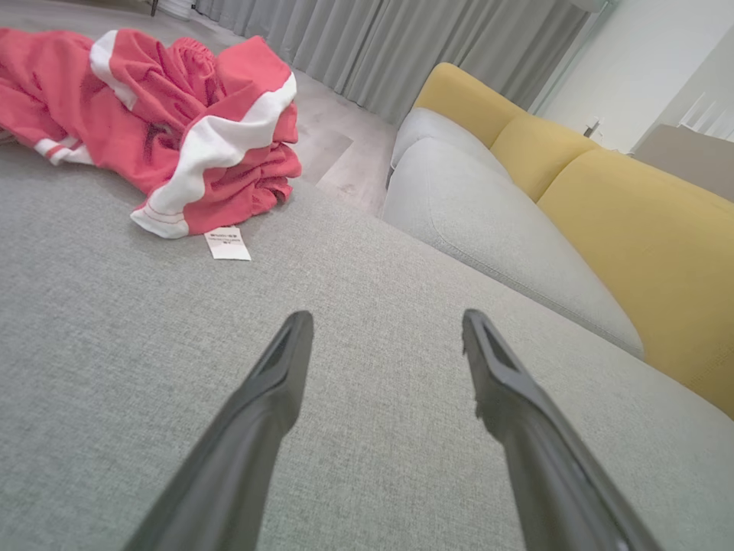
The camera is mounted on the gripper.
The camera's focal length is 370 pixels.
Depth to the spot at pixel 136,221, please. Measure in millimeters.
234
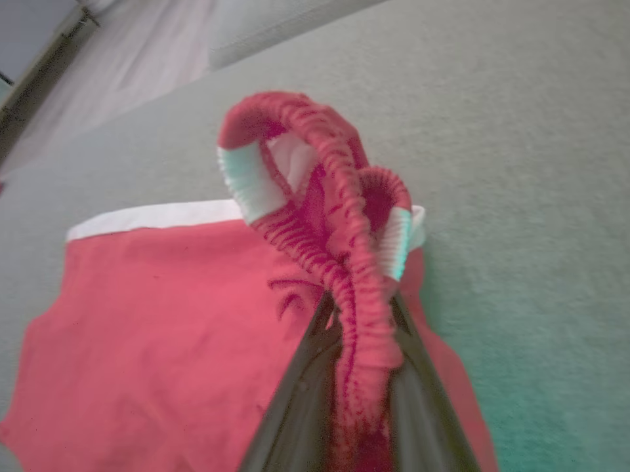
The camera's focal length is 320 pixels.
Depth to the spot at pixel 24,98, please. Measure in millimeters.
2366
